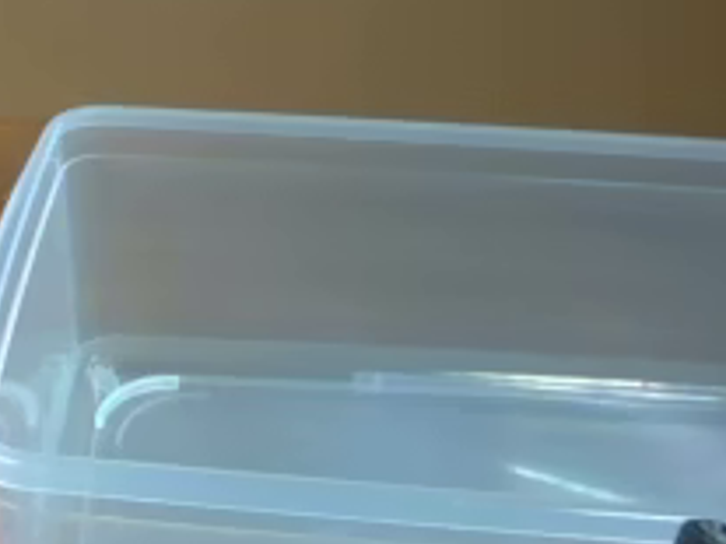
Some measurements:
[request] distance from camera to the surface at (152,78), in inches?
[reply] Close to 23.8 inches.
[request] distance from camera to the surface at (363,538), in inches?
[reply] Close to 9.4 inches.
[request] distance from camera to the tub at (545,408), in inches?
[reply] Close to 17.4 inches.
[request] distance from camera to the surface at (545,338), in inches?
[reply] Close to 17.5 inches.
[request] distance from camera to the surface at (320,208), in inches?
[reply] Close to 15.9 inches.
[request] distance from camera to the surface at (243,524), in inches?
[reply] Close to 9.2 inches.
